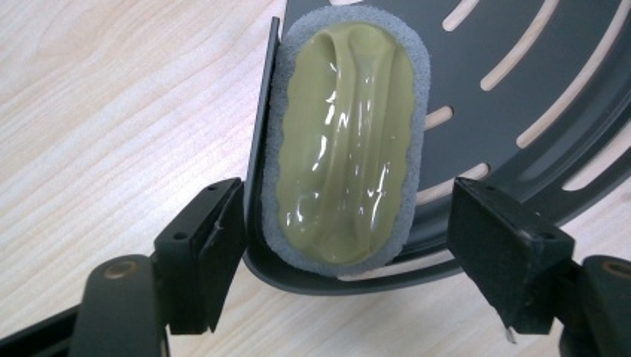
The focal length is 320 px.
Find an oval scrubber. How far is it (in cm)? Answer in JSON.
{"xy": [347, 142], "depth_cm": 14.2}
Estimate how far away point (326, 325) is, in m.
0.197
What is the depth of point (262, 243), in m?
0.173
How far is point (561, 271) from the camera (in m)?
0.068
